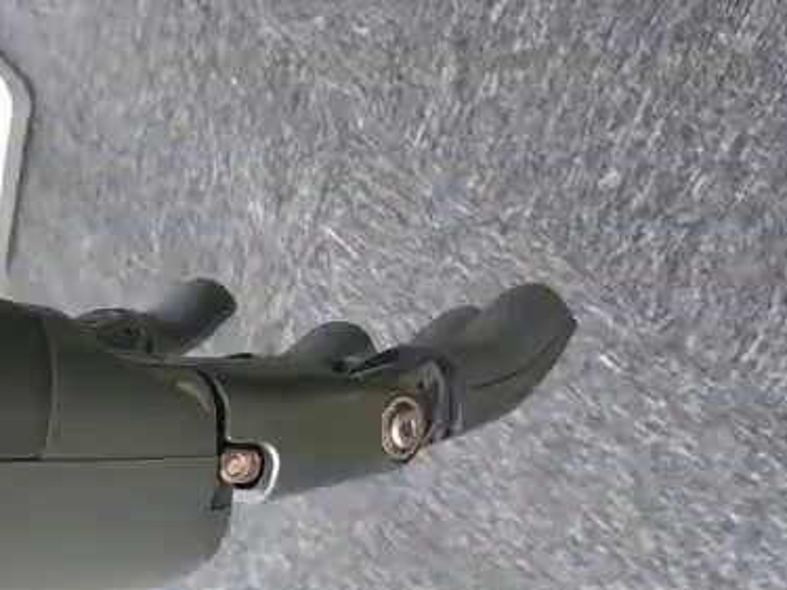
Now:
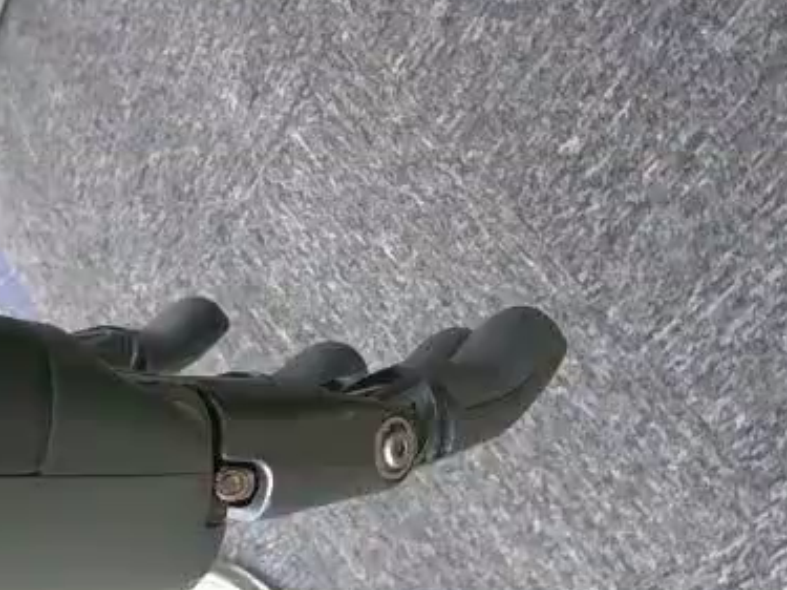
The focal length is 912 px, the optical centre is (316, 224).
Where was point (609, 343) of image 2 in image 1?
[695, 376]
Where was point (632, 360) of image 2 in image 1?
[723, 389]
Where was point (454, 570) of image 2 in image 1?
out of view
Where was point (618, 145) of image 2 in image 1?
[659, 168]
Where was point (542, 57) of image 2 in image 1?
[562, 98]
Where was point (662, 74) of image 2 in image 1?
[688, 87]
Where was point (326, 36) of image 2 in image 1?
[341, 125]
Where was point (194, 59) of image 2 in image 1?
[214, 177]
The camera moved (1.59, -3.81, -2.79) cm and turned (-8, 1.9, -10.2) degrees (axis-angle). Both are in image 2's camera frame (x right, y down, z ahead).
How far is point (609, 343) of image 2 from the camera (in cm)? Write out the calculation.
Same point in image 1: (695, 376)
Lens distortion: small
Without the rotation = (695, 376) rotated by (8, -1.9, 10.2) degrees = (633, 307)
Parallax in y = 307 − 343 = -36 px
Pixels from centre = 307 − 224 = 83 px
Depth = (focal length × move down − pixels from centre × move ahead) ÷ parallax = (912 × (-3.81) − 83 × (-2.79)) ÷ (-36) = (-3474.72 − (-231.57)) ÷ (-36) = -3243.15 ÷ (-36) = 90.1 cm
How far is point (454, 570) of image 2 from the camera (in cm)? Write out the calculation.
Same point in image 1: out of view, so can't triangulate
Depth ≈ 114.7 cm
